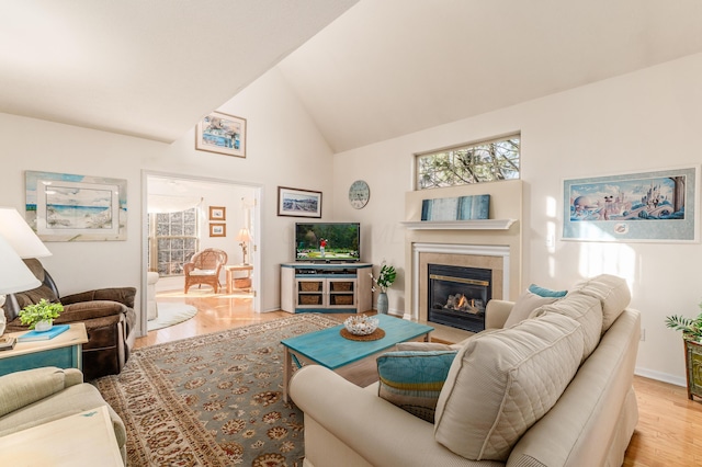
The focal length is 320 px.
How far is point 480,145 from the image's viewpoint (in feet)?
13.1

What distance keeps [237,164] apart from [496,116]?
3.46m

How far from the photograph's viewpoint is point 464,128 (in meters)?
4.05

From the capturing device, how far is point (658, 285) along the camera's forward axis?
8.96ft

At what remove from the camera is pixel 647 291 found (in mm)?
2777

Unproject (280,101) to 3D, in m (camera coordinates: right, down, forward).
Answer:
(-1.11, -2.08, 5.09)

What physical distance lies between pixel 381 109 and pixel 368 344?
3.42 metres

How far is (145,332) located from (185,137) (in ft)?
8.00

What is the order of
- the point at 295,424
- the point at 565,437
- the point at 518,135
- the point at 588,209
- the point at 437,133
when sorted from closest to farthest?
the point at 565,437 < the point at 295,424 < the point at 588,209 < the point at 518,135 < the point at 437,133

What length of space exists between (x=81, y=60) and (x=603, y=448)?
130 inches

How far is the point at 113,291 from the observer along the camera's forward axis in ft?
10.9

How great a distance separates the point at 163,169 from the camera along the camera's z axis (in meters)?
3.95

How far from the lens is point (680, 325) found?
8.56 feet

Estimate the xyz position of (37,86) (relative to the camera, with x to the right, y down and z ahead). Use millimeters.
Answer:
(-2364, -1114, 2439)

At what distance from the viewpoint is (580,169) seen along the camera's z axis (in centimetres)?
314

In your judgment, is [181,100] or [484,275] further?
[484,275]

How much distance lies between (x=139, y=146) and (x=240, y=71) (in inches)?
89.8

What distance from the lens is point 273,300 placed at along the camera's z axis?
507 cm

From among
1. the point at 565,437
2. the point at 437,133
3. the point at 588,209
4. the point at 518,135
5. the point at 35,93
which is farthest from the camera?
the point at 437,133

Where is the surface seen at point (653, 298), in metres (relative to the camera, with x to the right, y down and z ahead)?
(2.57, 0.56, 2.75)

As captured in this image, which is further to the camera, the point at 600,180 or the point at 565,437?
the point at 600,180

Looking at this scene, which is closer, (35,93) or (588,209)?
(35,93)

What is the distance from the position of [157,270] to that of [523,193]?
684cm
